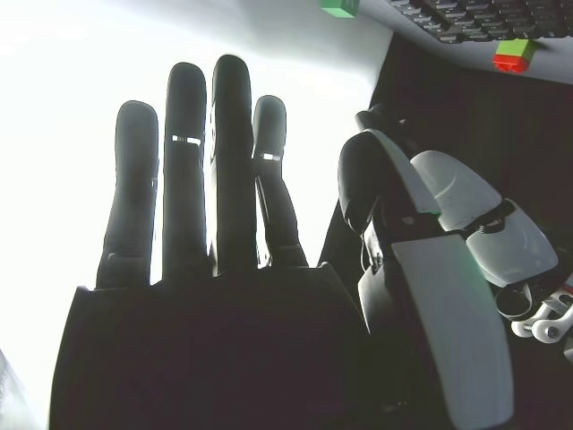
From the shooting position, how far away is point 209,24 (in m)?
0.306

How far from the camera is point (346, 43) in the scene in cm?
41.0

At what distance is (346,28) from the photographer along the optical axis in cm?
39.4

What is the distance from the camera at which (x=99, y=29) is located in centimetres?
26.0

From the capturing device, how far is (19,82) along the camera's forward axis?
250 mm

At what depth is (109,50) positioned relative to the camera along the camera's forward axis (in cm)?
27.4

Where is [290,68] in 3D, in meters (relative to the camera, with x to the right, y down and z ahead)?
(0.004, -0.223, 0.387)

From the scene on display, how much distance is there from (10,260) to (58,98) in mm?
197

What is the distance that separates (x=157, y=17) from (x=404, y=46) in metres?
0.392

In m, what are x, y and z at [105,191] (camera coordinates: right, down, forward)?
(-0.218, -0.047, 0.334)

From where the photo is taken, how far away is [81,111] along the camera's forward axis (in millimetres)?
287

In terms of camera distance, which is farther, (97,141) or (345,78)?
(345,78)

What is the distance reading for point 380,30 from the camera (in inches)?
16.78

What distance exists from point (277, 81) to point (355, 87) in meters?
0.153

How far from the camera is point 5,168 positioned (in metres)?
0.276

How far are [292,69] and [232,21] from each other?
0.335ft

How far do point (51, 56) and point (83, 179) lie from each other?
4.90 inches

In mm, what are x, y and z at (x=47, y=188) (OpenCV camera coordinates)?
(-267, -47, 303)

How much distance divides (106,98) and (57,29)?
0.228 ft

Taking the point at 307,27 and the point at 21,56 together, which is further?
the point at 307,27

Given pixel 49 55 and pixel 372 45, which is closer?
pixel 49 55
